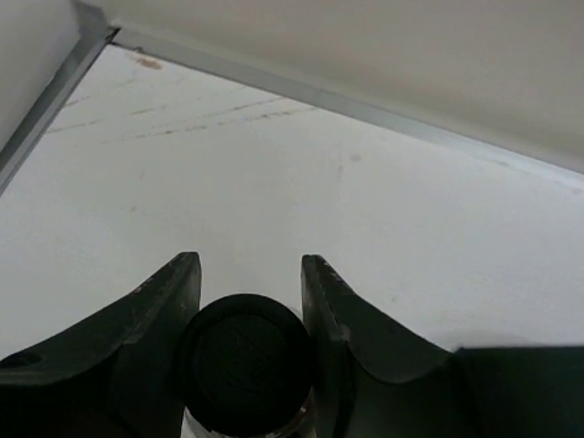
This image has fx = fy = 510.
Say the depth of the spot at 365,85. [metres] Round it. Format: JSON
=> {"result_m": 0.54}
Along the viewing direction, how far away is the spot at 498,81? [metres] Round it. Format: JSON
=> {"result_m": 0.48}
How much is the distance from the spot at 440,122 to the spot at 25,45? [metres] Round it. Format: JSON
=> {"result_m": 0.45}
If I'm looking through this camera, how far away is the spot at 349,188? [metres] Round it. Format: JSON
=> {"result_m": 0.49}
